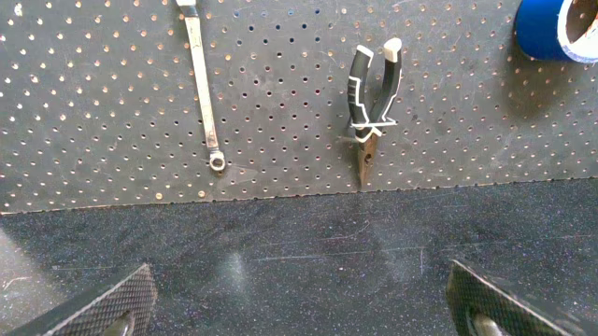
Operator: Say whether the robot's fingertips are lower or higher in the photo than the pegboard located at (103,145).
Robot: lower
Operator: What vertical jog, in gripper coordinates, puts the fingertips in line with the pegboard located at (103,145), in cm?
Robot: down 5.3 cm
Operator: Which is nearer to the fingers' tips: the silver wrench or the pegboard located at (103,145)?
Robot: the silver wrench
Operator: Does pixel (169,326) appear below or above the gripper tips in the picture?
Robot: below
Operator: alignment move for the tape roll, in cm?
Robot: right 21.7 cm, then up 7.1 cm
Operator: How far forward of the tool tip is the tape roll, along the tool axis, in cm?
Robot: about 24.0 cm
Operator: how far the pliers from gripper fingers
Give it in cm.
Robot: about 24.8 cm
